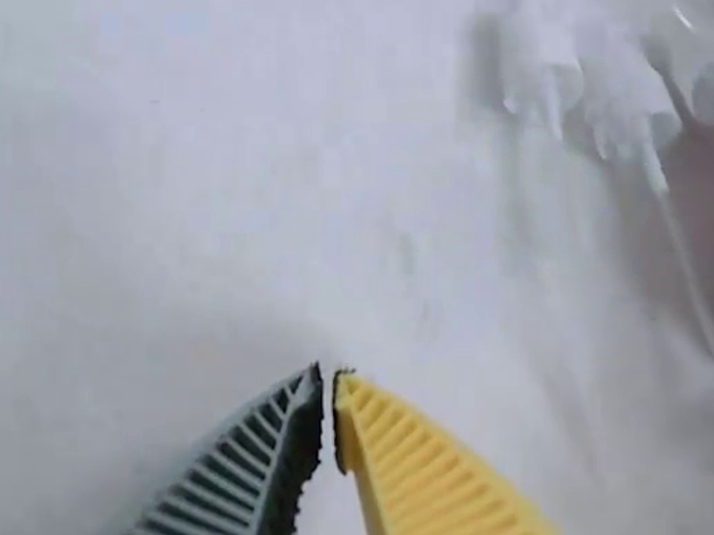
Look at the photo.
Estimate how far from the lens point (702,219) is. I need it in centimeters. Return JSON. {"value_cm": 18.9}
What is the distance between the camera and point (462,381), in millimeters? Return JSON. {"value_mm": 170}
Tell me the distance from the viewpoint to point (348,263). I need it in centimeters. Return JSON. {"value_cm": 18.3}
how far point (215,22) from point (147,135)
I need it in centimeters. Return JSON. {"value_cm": 4.9}
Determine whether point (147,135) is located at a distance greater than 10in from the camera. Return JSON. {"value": false}
